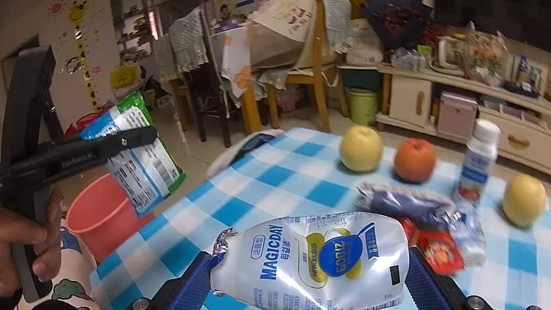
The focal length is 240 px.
Q1. Which direction word would guide someone correctly about where the small milk bottle at x=481, y=156 is relative to the yellow apple at x=361, y=145, left or right?
A1. right

Q2. Loading items starting from the right side of the image, is the small milk bottle at x=481, y=156 loaded before or after the yellow apple at x=361, y=145?
A2. before

